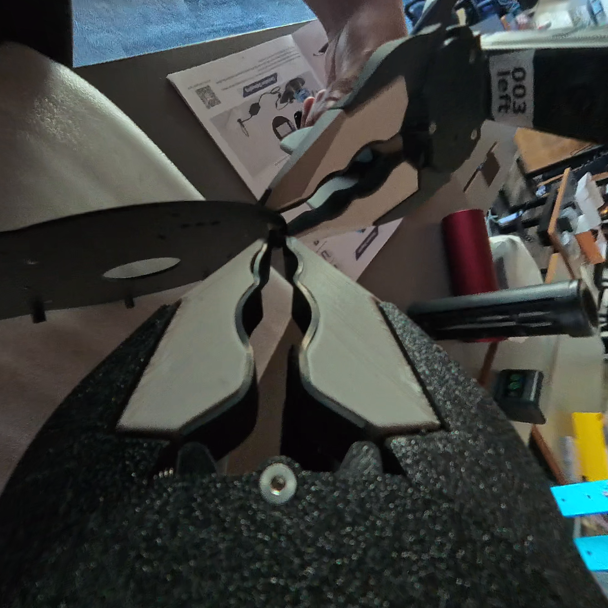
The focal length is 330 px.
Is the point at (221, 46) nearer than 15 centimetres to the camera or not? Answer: no
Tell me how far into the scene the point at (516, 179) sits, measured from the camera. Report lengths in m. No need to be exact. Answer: It's 4.08 metres away.
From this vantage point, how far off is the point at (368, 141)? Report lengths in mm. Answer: Estimated at 164 millimetres.
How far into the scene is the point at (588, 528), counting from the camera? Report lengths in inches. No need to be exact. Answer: The point at (588, 528) sits about 49 inches away.
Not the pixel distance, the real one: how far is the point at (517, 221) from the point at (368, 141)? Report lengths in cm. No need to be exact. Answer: Roughly 383 centimetres in a straight line.
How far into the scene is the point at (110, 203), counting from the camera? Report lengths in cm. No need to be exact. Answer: The depth is 23 centimetres.
